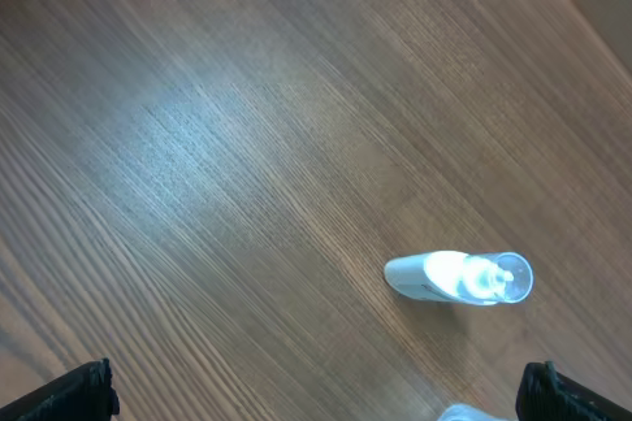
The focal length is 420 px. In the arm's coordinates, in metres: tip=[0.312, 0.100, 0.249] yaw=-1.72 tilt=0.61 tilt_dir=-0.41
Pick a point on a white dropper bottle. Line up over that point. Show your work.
White dropper bottle: at (445, 274)
Going straight down, the gripper lands at: (260, 315)
Error right in the image ≈ 0.118 m
Error up in the image ≈ 0.032 m
Image right, in the arm's axes = (cos(yaw), sin(yaw)) = (cos(-1.72), sin(-1.72)) = (-0.149, -0.989)
Image up, in the arm's axes = (-sin(yaw), cos(yaw)) = (0.989, -0.149)
Move = error right × image right + error up × image up = 0.118 × (-0.149, -0.989) + 0.032 × (0.989, -0.149) = (0.014, -0.121) m
New position = tip + move = (0.312, 0.100) + (0.014, -0.121) = (0.326, -0.021) m
Distance to move = √(0.014² + (-0.121)²) = 0.122 m
Lined up already (within 0.02 m)? 0.122 ≥ 0.02, so no
